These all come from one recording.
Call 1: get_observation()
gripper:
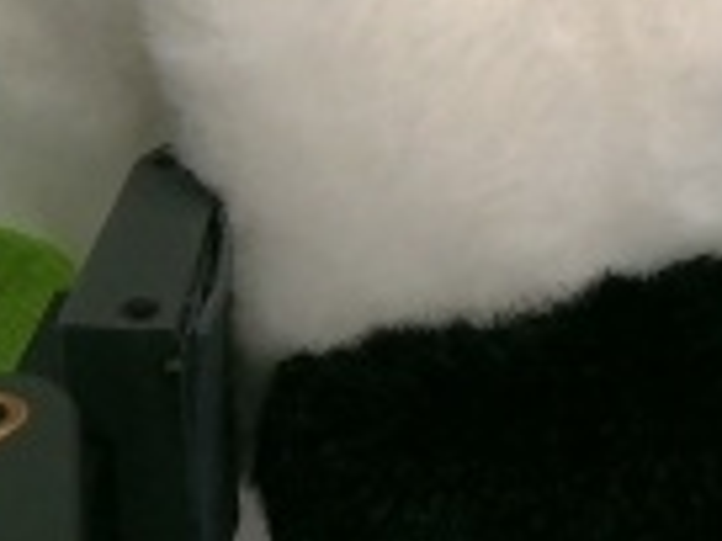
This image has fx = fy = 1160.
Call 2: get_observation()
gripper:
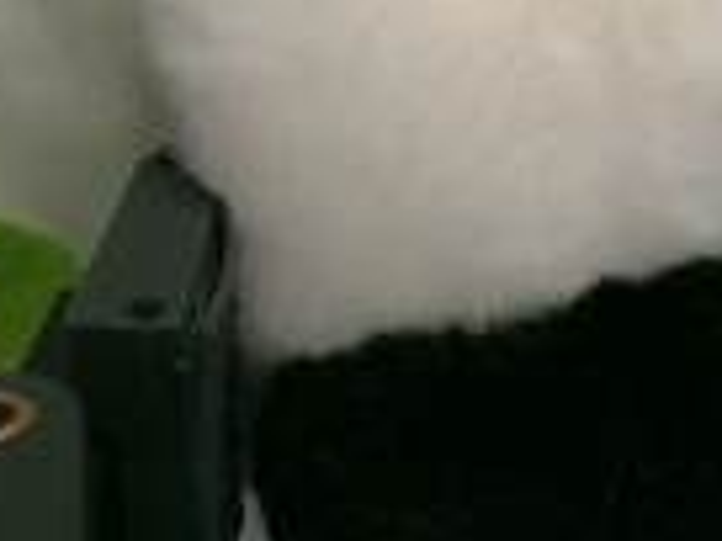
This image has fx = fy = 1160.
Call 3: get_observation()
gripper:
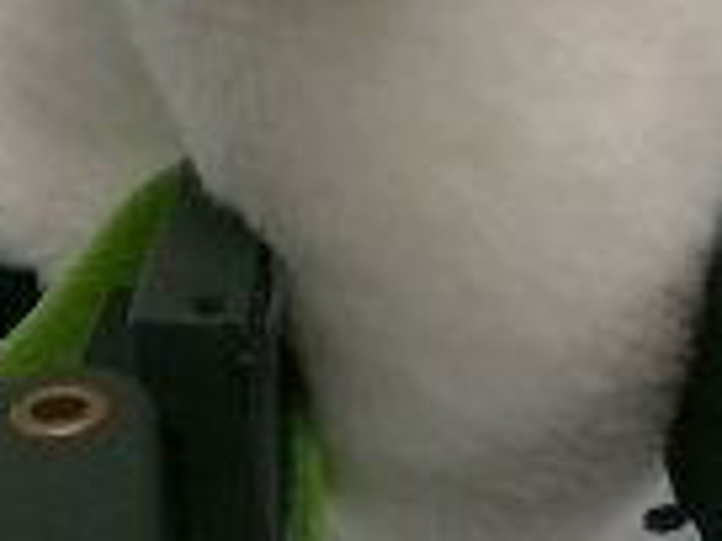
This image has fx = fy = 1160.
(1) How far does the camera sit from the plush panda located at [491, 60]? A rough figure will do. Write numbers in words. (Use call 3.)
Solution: eight centimetres
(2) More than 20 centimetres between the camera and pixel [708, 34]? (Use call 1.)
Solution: no
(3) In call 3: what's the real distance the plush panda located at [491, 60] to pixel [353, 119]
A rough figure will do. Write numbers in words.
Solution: one centimetre
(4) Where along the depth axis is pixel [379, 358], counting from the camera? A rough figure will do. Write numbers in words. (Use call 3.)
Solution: nine centimetres
